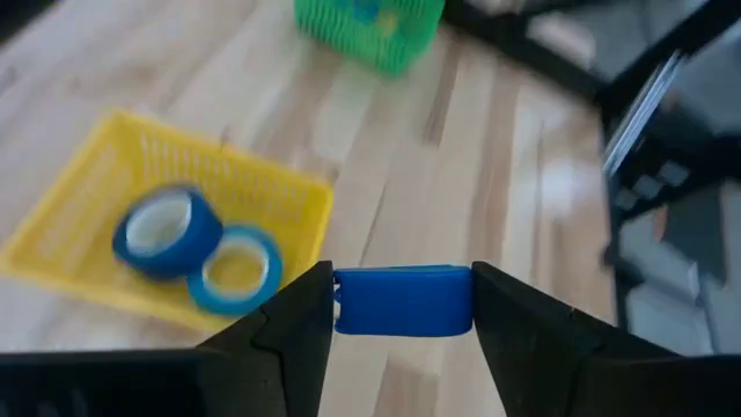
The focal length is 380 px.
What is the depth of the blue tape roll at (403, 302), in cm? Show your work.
Actual span ≈ 1.8 cm
Opposite edges: (403, 266), (403, 336)
Apparent span = 336 - 266 = 70 px
Distance from the camera = focal length × actual span / apparent span = 380 × 1.8 / 70 = 9.8 cm
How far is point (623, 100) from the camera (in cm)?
52.1
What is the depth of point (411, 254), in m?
0.332
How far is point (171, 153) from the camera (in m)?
0.256
